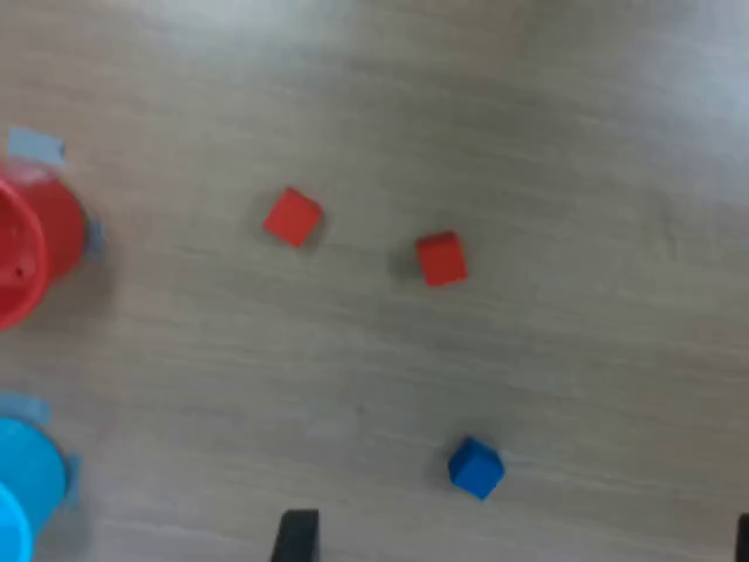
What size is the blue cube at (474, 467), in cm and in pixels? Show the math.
Physical size ≈ 3.4 cm
Opposite edges: (454, 453), (497, 483)
Apparent size = sqrt((497 - 454)^2 + (483 - 453)^2) = 52 px
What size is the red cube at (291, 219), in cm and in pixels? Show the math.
Physical size ≈ 2.8 cm
Opposite edges: (281, 237), (306, 197)
Apparent size = sqrt((306 - 281)^2 + (237 - 197)^2) = 47 px
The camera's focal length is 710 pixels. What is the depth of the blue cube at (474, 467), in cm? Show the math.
Distance from the camera = focal length * physical size / apparent size = 710 * 3.4 / 52 = 46.4 cm
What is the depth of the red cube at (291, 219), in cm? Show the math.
Distance from the camera = focal length * physical size / apparent size = 710 * 2.8 / 47 = 42.3 cm
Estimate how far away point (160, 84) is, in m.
0.42
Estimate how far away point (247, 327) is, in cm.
46.3
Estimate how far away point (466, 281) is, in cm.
45.3
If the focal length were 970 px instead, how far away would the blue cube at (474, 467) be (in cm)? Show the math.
Distance from the camera = focal length * physical size / apparent size = 970 * 3.4 / 52 = 63.4 cm
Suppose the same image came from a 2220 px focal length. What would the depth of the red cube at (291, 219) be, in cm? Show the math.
Distance from the camera = focal length * physical size / apparent size = 2220 * 2.8 / 47 = 132.3 cm
